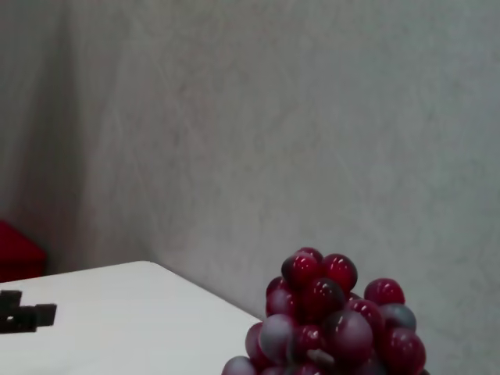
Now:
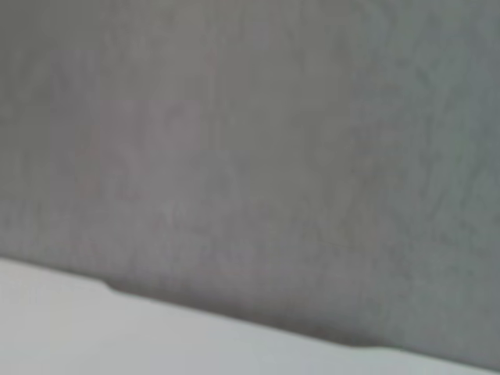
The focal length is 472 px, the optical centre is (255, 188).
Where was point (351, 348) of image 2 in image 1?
out of view
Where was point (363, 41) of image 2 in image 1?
out of view
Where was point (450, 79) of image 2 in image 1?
out of view
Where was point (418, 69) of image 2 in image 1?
out of view
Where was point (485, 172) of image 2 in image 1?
out of view
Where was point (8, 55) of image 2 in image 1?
[264, 101]
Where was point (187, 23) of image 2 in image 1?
[478, 94]
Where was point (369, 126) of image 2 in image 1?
out of view
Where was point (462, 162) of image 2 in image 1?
out of view
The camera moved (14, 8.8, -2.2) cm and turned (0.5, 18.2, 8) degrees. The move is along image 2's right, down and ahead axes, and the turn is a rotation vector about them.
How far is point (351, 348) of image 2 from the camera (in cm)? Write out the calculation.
Match in image 1: out of view, so can't triangulate
Depth ≈ 57.3 cm
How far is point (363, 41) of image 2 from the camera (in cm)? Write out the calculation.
Match in image 1: out of view, so can't triangulate
Depth ≈ 52.3 cm
